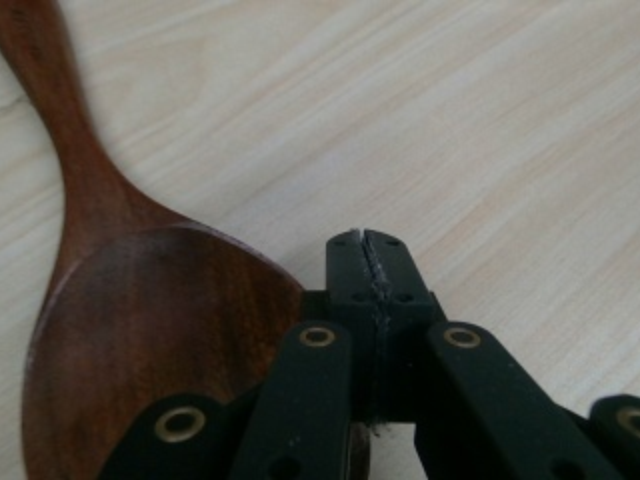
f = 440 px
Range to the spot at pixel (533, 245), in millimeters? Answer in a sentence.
The range from the camera to the spot at pixel (533, 245) is 136 millimeters.
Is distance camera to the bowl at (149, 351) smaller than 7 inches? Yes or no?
Yes
